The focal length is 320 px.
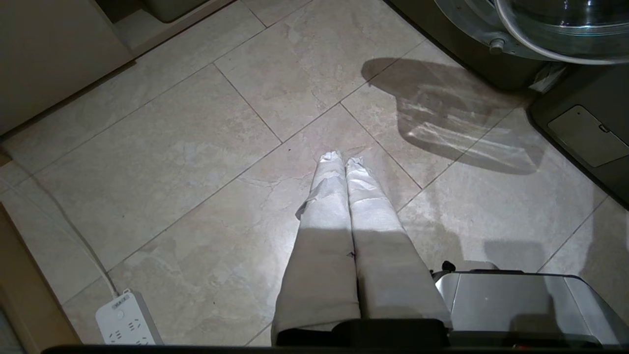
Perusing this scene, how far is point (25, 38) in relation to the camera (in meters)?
0.68

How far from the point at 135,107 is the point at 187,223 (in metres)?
0.37

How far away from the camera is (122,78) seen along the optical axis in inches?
35.60

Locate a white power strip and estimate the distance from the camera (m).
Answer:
(128, 319), 0.709 m

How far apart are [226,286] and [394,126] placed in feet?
1.98

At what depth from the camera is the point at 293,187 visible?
82.9 cm

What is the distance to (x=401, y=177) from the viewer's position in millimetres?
846

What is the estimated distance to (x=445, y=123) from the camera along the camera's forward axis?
2.954 feet

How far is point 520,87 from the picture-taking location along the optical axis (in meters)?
0.91

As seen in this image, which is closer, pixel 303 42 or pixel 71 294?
pixel 71 294

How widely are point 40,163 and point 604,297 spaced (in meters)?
1.46

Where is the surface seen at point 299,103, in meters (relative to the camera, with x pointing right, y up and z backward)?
(-0.041, 0.215, -0.904)

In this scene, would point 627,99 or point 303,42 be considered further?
point 303,42

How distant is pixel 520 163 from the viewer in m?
0.87

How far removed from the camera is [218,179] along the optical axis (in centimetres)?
82.8

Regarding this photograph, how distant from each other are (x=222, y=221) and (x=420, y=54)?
29.79 inches

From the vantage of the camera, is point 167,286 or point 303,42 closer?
point 167,286

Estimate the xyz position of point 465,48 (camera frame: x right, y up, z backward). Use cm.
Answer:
(43.7, 37.8, -91.4)
